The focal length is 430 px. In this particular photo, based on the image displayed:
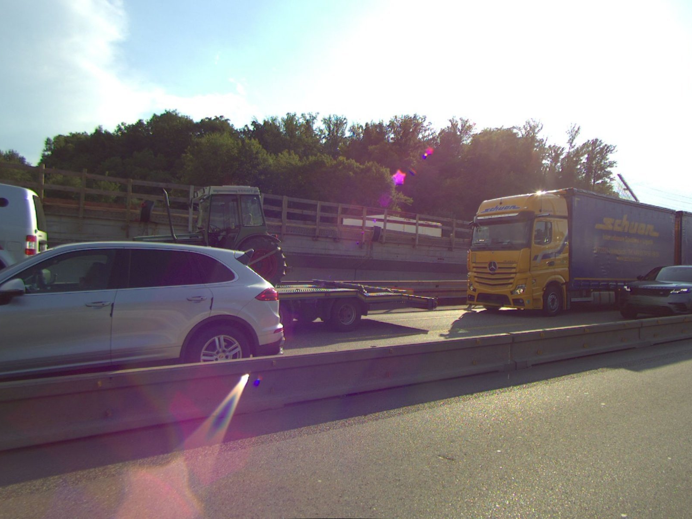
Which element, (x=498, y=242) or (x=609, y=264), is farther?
(x=609, y=264)

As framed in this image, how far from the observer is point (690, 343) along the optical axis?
8531 millimetres

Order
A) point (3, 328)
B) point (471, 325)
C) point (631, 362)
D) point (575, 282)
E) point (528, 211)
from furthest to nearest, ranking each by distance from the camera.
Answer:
point (575, 282) → point (528, 211) → point (471, 325) → point (631, 362) → point (3, 328)

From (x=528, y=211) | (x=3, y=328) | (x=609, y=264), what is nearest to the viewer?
(x=3, y=328)

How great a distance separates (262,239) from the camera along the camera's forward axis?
8893 mm

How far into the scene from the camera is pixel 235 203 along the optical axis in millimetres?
8768

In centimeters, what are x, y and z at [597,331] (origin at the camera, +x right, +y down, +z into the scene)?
(454, 125, 779)

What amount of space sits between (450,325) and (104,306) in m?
7.79

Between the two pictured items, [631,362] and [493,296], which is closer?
[631,362]

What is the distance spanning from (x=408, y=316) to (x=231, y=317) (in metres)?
7.12

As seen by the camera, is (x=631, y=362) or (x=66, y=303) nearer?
(x=66, y=303)

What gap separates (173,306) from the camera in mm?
4788

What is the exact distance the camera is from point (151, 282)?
4.76 m

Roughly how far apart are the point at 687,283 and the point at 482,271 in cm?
564

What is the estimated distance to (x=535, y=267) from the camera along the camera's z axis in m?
13.3

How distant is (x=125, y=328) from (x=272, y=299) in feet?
5.66

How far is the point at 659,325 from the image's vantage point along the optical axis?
927cm

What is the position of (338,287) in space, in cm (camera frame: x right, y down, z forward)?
(-16, 59, 930)

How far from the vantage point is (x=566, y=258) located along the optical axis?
14.2m

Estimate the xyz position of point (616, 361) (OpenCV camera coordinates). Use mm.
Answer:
(4206, 1534, 6713)

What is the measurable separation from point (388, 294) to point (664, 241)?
14.9 meters

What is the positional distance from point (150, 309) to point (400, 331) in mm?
5629

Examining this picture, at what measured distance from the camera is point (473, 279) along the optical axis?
572 inches
